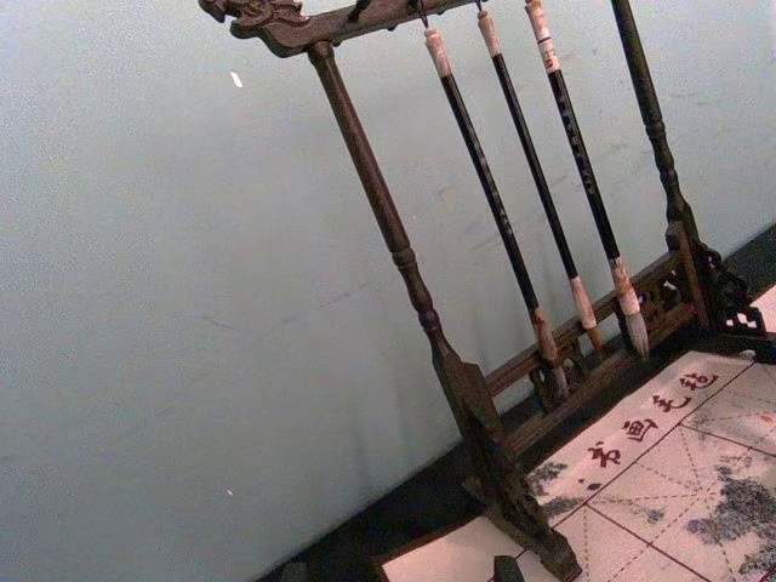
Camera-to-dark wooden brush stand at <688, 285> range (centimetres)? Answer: 32.8
